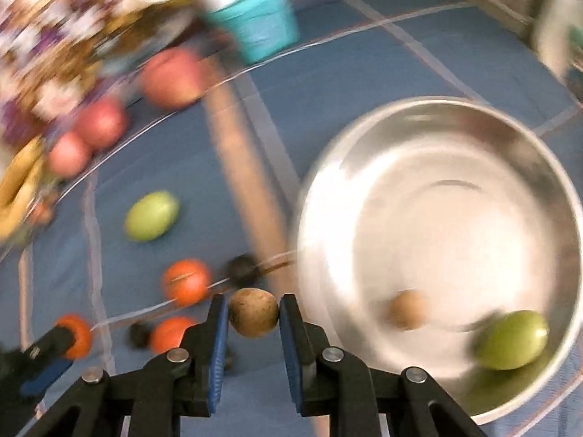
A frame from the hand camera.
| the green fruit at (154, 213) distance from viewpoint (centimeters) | 24 |
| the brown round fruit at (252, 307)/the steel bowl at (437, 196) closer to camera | brown round fruit |
